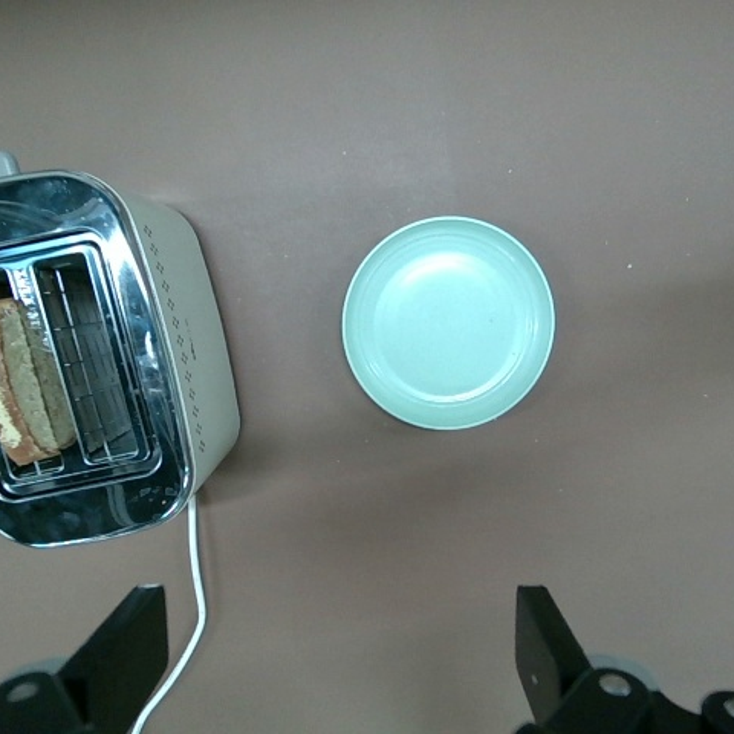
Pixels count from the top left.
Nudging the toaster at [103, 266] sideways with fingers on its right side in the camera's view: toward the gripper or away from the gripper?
away from the gripper

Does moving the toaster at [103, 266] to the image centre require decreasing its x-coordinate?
no

